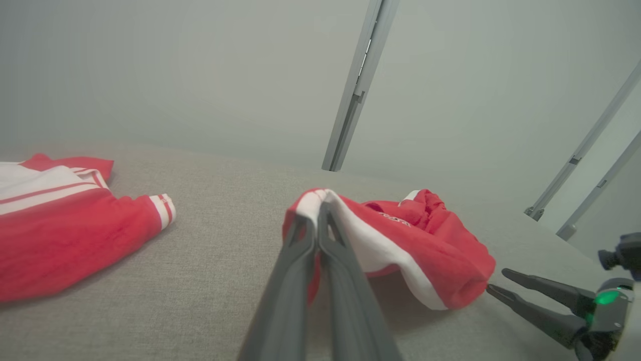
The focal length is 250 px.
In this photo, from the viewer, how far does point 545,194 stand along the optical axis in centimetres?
105.1

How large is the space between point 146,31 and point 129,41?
0.045 m

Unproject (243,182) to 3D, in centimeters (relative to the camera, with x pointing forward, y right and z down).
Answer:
(35.6, -11.2, -1.3)

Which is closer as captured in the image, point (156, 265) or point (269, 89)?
point (156, 265)

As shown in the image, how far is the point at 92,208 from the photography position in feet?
0.694

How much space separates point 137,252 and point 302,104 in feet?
1.870

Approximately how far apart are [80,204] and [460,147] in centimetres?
98.3

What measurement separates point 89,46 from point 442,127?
3.183ft

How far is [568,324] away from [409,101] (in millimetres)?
682

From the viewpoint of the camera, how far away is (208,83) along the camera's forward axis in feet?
1.998

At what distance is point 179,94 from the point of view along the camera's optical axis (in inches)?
23.78

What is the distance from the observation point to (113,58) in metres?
0.538

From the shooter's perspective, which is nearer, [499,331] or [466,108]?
[499,331]

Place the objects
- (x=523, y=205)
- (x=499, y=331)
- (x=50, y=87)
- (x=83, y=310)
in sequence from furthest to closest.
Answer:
(x=523, y=205)
(x=50, y=87)
(x=499, y=331)
(x=83, y=310)

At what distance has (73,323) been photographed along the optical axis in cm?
15.4

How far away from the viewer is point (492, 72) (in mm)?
764

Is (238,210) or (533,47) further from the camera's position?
(533,47)

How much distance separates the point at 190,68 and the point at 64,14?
0.260 metres

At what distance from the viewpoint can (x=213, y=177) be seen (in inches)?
13.62

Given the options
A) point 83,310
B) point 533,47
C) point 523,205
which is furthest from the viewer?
point 523,205

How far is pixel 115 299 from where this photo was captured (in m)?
0.174

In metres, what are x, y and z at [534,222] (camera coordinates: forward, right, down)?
(0.550, 0.487, 0.071)

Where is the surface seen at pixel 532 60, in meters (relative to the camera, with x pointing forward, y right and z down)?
(0.765, 0.681, -0.421)
